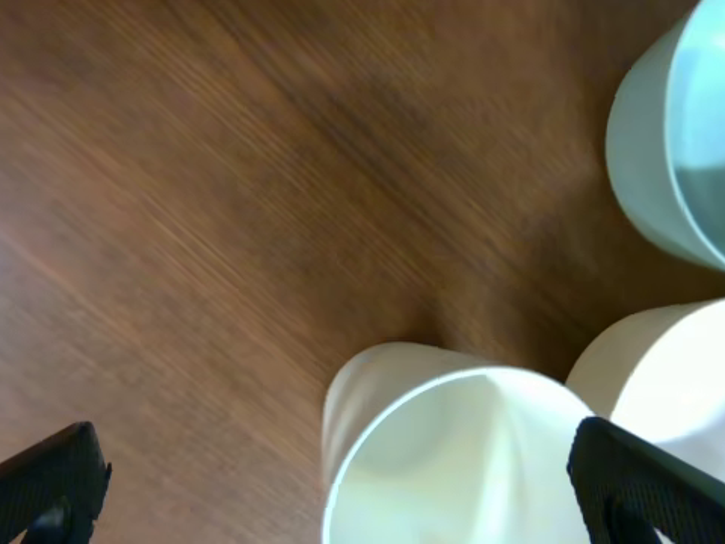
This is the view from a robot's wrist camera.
front-most of the surface at (106, 85), the white bowl at (719, 377): surface at (106, 85)
depth to the surface at (150, 304) (meters): 0.19
depth of the white cup at (464, 452) (meters): 0.19
the surface at (278, 159) distance from lens (meters): 0.19
viewer distance to the surface at (106, 41) (meters): 0.18
the surface at (231, 64) vs the surface at (698, 213) nearer: surface at (231, 64)
the surface at (367, 195) camera depth (meters): 0.20
